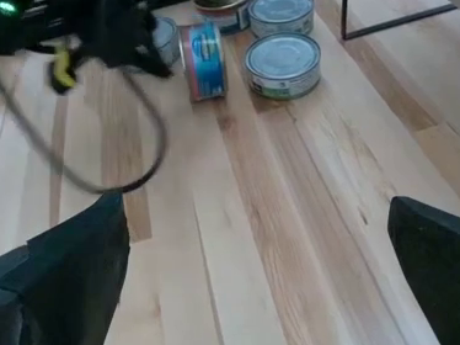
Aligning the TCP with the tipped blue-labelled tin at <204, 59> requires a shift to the left.
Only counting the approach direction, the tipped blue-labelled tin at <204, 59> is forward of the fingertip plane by 34.8 centimeters.
